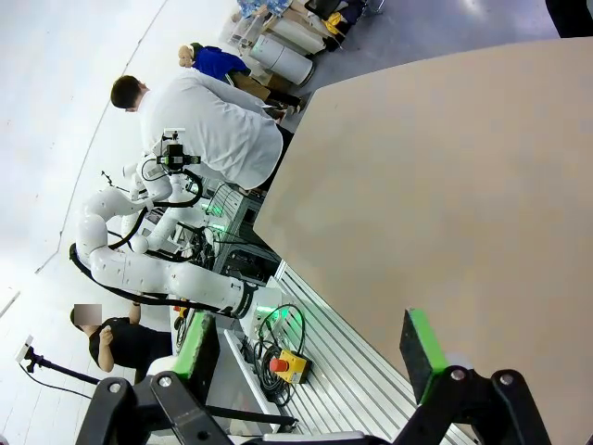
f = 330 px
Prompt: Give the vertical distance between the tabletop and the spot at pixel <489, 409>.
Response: It's 0.30m up.

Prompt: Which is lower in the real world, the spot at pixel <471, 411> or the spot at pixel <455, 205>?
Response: It's the spot at pixel <455, 205>.

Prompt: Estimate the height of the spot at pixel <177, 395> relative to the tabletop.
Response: Its height is 0.38m.

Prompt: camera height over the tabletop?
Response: The camera is at 0.41m.

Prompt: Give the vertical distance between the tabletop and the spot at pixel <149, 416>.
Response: It's 0.39m up.

